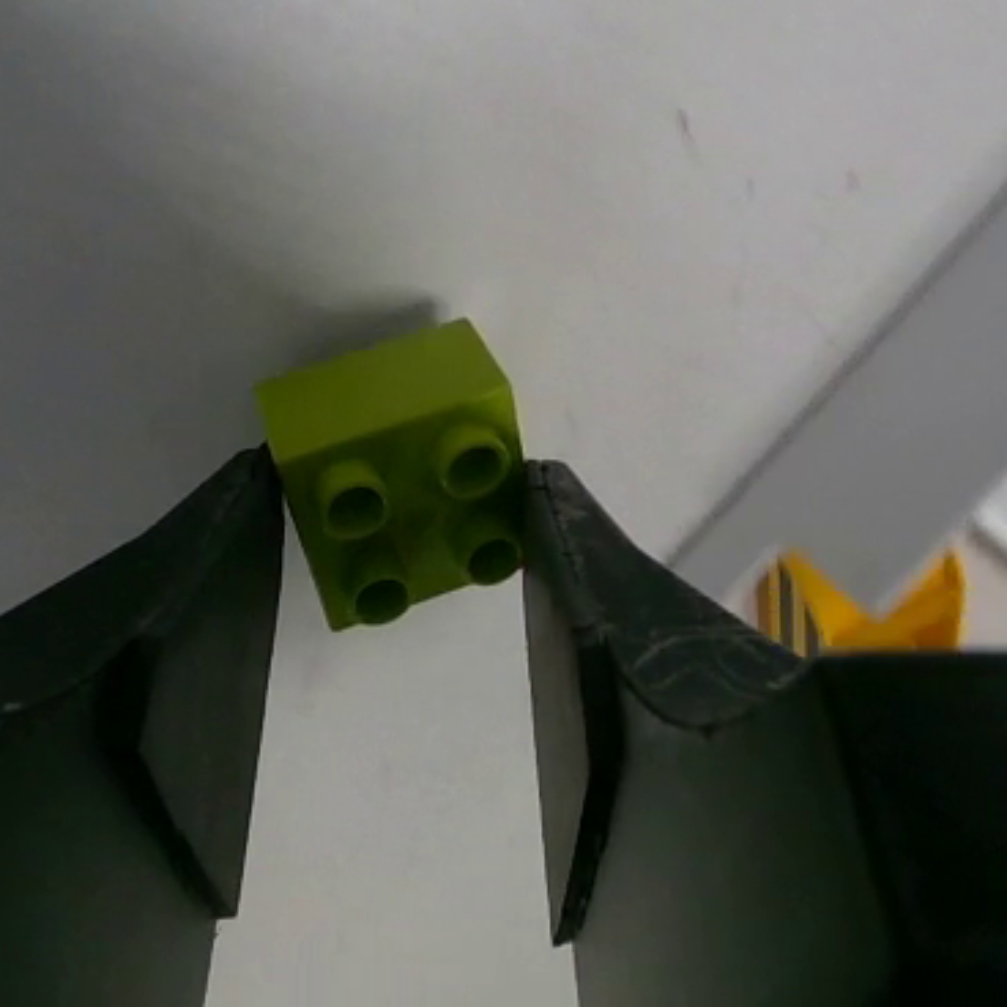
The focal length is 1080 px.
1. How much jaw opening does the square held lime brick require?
1.2 in.
